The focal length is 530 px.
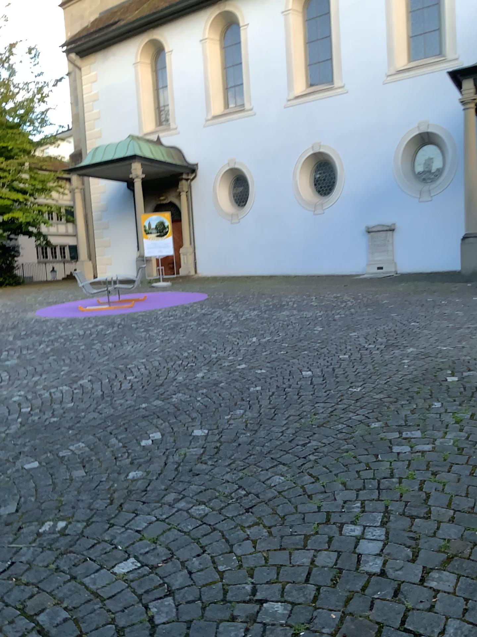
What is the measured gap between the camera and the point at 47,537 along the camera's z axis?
92.9 inches

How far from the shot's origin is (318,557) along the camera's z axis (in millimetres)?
1988

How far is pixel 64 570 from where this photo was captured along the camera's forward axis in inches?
83.0

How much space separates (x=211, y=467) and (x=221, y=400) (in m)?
1.25

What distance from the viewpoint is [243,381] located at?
4.69 meters

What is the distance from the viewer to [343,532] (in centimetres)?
213

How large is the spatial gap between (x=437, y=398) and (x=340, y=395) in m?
0.69

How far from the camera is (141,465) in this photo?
3.06 meters

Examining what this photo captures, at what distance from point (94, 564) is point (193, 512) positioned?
0.50m

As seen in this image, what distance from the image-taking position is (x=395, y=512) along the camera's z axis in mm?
2230

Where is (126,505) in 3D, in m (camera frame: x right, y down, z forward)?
(-0.54, 0.95, 2.59)

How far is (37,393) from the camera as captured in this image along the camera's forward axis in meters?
4.80

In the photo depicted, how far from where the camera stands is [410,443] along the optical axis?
2920 millimetres

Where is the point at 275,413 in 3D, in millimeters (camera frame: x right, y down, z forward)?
(271, 718, 3738)

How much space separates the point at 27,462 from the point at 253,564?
1.83 metres

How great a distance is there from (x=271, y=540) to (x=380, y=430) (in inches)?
50.0

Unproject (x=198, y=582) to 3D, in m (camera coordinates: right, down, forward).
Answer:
(-0.14, 0.99, 1.94)
